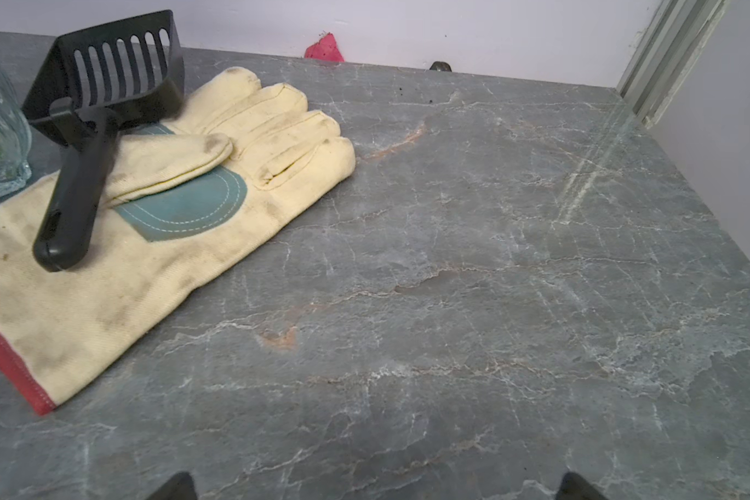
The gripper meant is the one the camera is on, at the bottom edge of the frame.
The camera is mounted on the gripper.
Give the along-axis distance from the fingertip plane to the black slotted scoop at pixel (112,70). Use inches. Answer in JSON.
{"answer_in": 9.9}

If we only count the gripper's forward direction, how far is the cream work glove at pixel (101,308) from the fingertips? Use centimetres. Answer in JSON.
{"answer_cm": 8.6}

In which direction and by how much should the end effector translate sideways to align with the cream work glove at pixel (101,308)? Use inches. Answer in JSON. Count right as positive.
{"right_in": -5.0}

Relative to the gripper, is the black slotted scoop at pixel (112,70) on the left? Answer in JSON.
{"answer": true}

